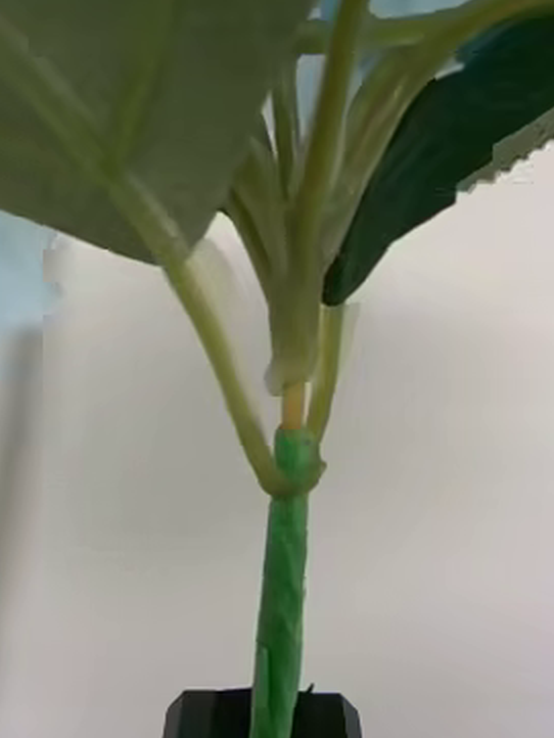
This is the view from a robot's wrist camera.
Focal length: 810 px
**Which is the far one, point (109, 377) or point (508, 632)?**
Point (508, 632) is more distant.

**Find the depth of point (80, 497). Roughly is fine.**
It's roughly 0.28 meters from the lens.

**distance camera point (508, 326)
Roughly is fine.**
0.31 meters.

